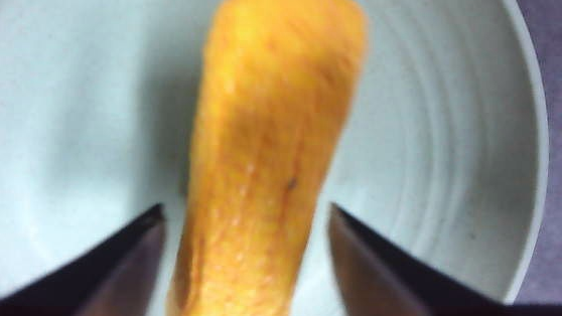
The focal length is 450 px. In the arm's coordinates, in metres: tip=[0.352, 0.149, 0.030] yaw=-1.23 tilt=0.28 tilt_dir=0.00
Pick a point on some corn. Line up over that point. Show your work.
Corn: pixel (270, 170)
Going straight down, the gripper lands at: (247, 215)
Gap right in the picture ≈ 0.003 m
Gap up in the picture ≈ 0.018 m
Picture right, in the arm's axes = (cos(yaw), sin(yaw)) = (cos(-1.23), sin(-1.23)) = (0.334, -0.942)
Picture up, in the arm's axes = (-sin(yaw), cos(yaw)) = (0.942, 0.334)
Move = gap right * picture right + gap up * picture up = 0.003 * (0.334, -0.942) + 0.018 * (0.942, 0.334) = (0.018, 0.003) m
Goal = tip + move = (0.352, 0.149) + (0.018, 0.003) = (0.370, 0.152) m
Distance to move = sqrt(0.018^2 + 0.003^2) = 0.018 m
Lined up before the move (within 0.02 m)? 0.018 < 0.02, so yes
